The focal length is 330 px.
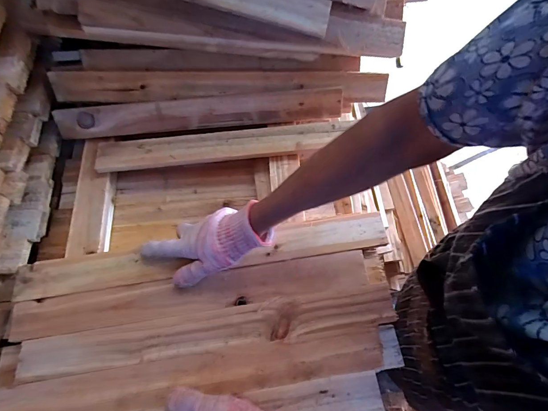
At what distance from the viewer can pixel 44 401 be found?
0.414 meters

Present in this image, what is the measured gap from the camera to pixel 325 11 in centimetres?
49.2

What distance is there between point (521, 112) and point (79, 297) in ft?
1.775

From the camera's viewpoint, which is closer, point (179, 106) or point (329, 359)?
point (329, 359)

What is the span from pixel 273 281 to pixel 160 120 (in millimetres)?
346

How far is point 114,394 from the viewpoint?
0.415 m

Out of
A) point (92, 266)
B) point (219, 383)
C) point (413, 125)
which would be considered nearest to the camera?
point (413, 125)

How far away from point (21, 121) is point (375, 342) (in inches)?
24.93

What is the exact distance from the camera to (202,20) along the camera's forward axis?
501mm

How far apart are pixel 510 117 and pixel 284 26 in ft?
1.214

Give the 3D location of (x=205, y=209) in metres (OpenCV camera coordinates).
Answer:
(-0.119, 0.008, 0.577)

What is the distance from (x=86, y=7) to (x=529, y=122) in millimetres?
582

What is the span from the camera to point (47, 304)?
0.461m

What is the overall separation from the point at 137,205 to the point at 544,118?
0.565 metres

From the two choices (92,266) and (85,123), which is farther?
(85,123)

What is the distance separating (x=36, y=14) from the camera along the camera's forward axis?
0.529 meters

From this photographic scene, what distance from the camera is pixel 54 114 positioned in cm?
57.9

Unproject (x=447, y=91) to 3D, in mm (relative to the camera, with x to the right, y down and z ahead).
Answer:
(141, -92, 262)

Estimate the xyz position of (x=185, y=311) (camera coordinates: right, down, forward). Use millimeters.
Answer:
(-121, 144, 449)

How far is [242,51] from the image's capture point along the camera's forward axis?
54.2cm

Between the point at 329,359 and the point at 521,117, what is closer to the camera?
the point at 521,117

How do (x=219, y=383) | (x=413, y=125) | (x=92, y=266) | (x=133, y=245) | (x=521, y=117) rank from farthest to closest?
(x=133, y=245) → (x=92, y=266) → (x=219, y=383) → (x=413, y=125) → (x=521, y=117)

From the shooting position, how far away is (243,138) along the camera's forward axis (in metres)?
0.575
